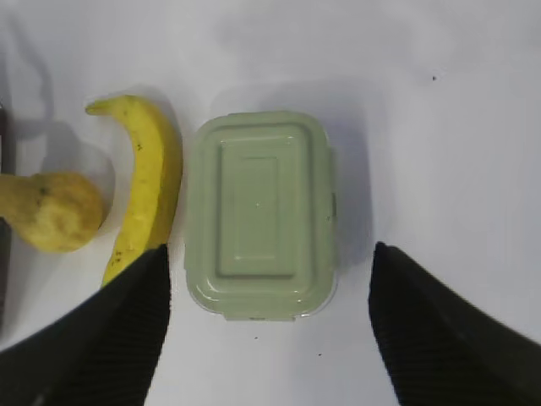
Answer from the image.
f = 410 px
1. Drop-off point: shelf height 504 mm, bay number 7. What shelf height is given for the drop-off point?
The shelf height given for the drop-off point is 504 mm.
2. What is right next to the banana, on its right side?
A green, rounded square container.
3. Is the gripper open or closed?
It is open.
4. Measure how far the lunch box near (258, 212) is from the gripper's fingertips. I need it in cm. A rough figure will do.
17cm
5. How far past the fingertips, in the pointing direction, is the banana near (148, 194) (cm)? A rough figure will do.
20cm
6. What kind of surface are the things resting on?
They are resting on a plain, whitish surface.
